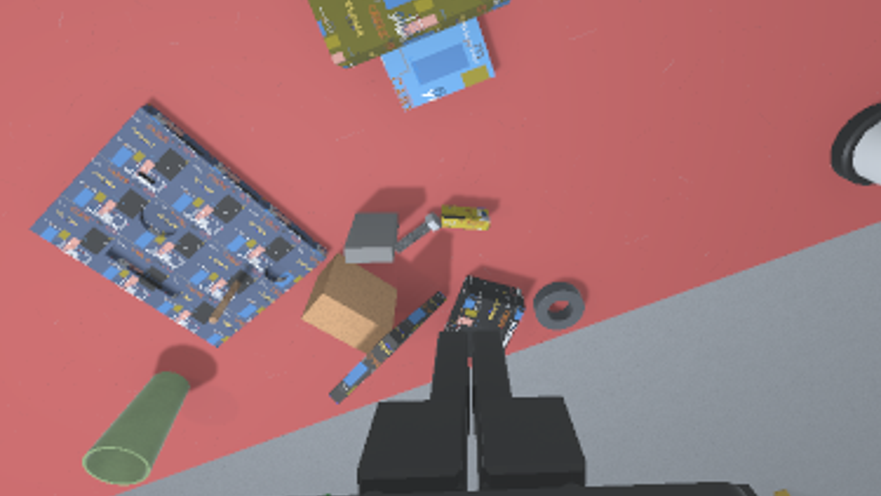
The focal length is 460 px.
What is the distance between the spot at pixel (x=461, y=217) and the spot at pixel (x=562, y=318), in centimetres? 20
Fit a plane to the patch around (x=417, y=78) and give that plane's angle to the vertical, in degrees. 90
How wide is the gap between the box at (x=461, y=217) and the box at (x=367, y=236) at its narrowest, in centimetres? 5
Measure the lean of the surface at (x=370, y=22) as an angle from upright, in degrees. 73
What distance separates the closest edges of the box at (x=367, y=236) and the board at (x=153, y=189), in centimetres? 5
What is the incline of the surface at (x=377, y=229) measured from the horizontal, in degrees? 90
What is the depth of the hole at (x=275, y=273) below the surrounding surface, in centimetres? 1
